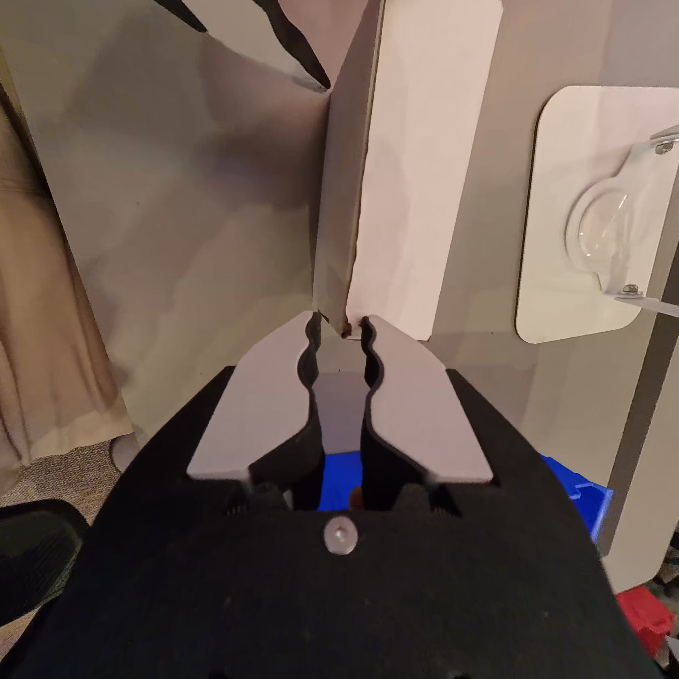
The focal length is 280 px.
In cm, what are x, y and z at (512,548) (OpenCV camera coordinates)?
(3.1, 3.8, 5.1)

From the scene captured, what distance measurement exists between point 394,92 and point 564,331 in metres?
0.310

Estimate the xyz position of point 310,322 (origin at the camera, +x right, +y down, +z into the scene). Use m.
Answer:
(-0.012, -0.007, 0.118)

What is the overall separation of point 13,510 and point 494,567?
0.275m

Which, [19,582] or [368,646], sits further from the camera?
[19,582]

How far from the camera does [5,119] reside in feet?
0.626

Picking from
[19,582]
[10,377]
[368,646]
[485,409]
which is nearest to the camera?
[368,646]

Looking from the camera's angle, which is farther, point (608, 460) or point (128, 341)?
point (608, 460)

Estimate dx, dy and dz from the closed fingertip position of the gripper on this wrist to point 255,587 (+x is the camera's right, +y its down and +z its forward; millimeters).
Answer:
(-13, 48, -100)

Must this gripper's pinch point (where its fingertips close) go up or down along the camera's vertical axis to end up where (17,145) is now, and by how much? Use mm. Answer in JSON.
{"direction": "up", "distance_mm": 125}

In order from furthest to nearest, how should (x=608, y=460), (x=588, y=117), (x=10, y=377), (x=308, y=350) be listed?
1. (x=608, y=460)
2. (x=588, y=117)
3. (x=10, y=377)
4. (x=308, y=350)

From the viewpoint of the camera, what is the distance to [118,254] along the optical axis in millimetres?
205

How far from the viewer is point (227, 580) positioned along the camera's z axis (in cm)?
4.4

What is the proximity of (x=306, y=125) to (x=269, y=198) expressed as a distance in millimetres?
58

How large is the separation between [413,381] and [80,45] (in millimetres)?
273

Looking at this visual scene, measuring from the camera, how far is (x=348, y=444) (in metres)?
0.296

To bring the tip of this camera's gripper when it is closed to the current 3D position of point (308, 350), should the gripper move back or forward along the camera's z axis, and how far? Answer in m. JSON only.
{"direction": "back", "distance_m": 0.042}

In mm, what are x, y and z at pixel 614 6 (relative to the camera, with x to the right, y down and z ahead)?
(224, -270, 231)

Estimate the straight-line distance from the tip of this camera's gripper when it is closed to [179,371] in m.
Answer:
0.168

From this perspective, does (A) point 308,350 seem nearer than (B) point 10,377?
Yes

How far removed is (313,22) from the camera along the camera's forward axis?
0.631ft

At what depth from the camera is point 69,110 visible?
17.8cm

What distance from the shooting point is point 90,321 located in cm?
22.9

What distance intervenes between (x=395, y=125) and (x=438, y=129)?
2.0 centimetres

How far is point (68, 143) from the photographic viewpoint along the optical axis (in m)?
0.182

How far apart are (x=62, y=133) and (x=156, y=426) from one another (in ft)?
0.709

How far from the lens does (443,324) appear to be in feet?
0.922
